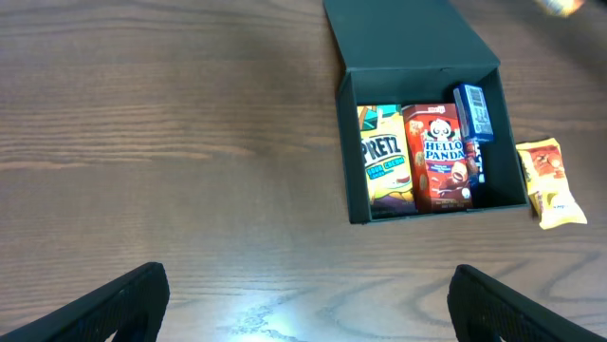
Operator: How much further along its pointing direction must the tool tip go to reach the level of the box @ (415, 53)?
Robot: 34.9 cm
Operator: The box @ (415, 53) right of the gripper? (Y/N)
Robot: Y
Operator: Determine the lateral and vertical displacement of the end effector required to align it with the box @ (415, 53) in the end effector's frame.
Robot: 14.1 cm right, then 3.4 cm up
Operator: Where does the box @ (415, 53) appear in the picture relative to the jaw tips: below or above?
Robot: above
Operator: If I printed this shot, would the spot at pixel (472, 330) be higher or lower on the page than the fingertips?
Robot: lower
